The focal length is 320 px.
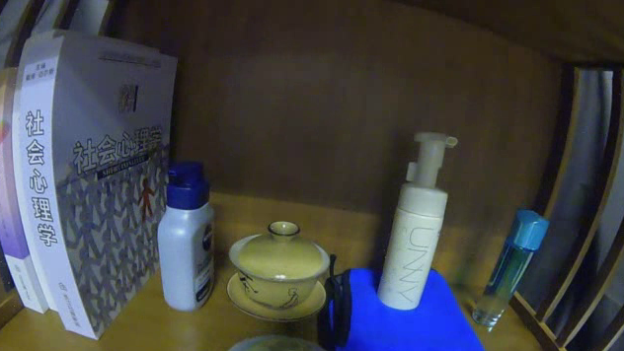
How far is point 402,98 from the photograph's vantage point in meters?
0.32

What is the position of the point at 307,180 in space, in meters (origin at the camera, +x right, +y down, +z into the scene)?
(-0.005, 0.006, 0.337)

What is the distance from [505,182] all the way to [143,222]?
387mm

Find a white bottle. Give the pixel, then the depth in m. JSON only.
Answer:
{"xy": [186, 240], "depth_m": 0.219}

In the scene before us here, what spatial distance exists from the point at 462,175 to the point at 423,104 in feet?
0.32

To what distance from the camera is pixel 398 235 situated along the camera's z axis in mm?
268

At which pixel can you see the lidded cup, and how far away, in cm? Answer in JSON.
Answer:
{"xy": [279, 269], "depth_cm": 22.9}

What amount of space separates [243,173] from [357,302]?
0.615 ft

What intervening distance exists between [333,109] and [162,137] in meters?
0.17

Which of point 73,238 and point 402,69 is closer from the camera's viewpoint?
point 73,238

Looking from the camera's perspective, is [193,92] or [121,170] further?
[193,92]

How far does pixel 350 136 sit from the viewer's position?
326 millimetres

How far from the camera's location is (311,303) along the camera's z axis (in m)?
0.25

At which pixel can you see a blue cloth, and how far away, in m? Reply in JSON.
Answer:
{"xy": [411, 338], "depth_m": 0.215}

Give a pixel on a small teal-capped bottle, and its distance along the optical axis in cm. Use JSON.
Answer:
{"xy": [510, 269], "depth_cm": 25.7}

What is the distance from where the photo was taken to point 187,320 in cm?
22.6

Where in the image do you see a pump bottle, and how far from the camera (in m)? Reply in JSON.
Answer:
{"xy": [415, 224], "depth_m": 0.257}

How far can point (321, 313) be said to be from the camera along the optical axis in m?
0.26

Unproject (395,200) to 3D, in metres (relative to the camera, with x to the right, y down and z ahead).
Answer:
(0.090, 0.028, 0.341)

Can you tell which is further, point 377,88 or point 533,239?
point 377,88

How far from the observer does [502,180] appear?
13.10 inches

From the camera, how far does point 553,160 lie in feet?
1.02
